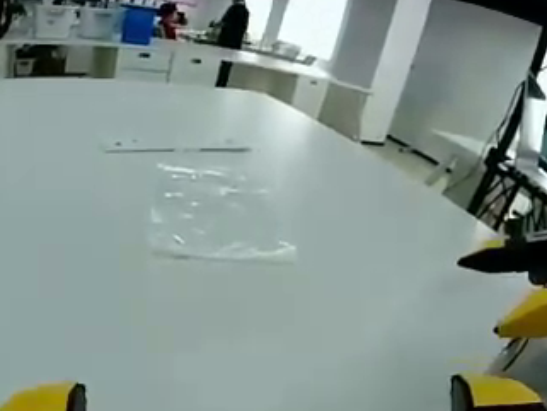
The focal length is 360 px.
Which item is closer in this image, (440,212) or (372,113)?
(440,212)

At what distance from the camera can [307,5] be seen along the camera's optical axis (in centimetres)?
492.6

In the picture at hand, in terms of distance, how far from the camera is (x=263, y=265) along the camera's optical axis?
39.5 cm

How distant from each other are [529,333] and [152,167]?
522mm

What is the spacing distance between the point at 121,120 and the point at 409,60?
399.1 cm

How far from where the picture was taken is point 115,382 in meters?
0.216

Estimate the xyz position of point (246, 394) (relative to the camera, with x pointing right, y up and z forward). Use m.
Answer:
(-0.020, -0.141, 0.241)

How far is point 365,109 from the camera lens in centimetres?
383.2

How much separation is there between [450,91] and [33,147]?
4.338 m

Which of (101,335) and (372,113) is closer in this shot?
(101,335)

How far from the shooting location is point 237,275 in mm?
367

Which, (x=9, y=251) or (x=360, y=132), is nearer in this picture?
(x=9, y=251)

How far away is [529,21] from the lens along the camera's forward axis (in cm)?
283.0

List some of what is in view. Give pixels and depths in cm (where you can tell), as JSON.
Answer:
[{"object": "clear plastic zip bag", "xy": [218, 219]}, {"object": "slim pale strip", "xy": [179, 145], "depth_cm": 64.8}]

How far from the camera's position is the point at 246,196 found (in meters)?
0.534

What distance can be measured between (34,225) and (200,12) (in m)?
6.343

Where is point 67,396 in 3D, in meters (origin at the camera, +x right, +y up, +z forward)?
(-0.059, -0.054, 0.080)

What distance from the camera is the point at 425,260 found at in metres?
0.510
